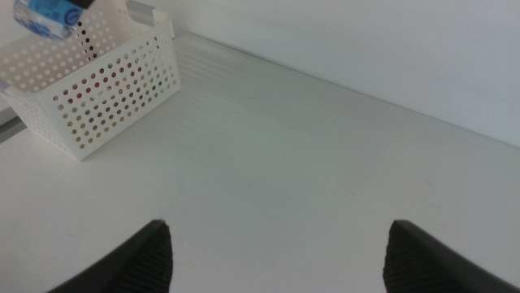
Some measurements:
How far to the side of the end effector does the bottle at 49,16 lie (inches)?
left: 9.6 in
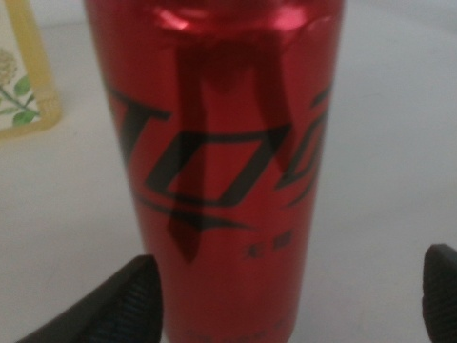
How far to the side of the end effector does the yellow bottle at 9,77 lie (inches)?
left: 6.3 in
